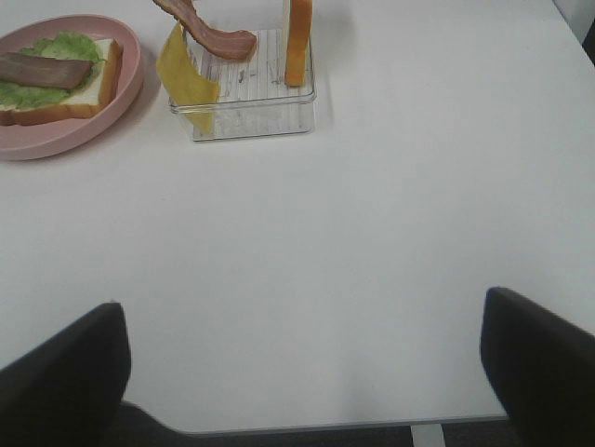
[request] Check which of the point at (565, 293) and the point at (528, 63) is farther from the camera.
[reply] The point at (528, 63).
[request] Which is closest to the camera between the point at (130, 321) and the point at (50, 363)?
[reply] The point at (50, 363).
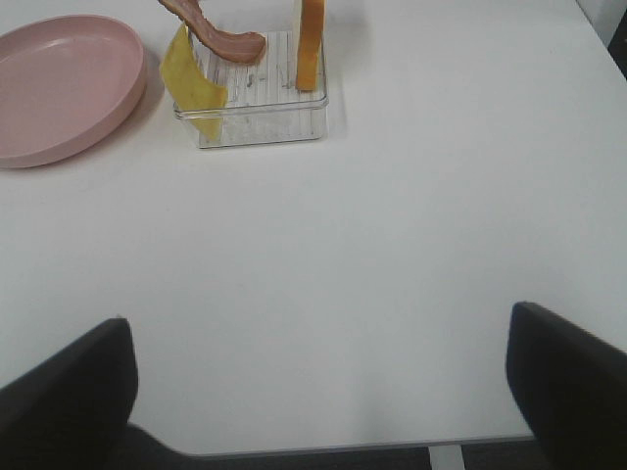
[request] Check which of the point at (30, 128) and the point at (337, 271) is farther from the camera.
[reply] The point at (30, 128).
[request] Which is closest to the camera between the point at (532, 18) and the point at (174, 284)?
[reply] The point at (174, 284).
